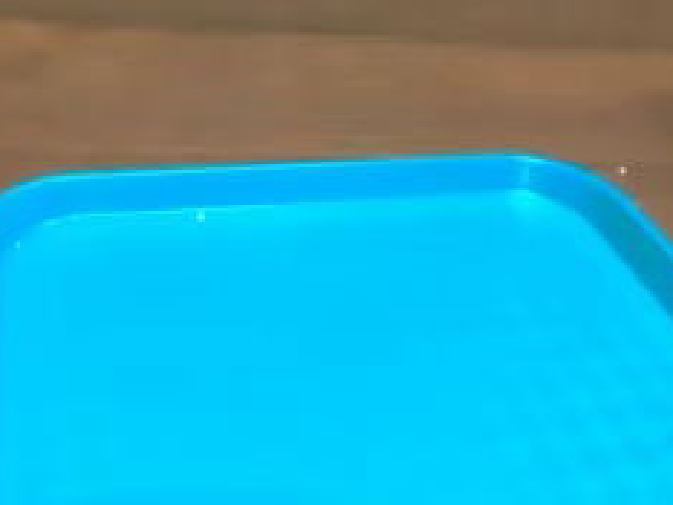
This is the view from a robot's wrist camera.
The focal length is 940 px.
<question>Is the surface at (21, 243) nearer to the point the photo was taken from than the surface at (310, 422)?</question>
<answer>No</answer>
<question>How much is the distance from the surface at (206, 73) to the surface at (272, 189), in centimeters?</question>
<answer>14.4 cm</answer>
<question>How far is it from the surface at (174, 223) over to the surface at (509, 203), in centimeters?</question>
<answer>16.5 cm</answer>
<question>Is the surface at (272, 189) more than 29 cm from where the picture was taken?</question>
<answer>Yes</answer>
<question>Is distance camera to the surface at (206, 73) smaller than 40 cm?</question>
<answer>No</answer>
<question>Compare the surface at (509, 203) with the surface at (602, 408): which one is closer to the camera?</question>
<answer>The surface at (602, 408)</answer>
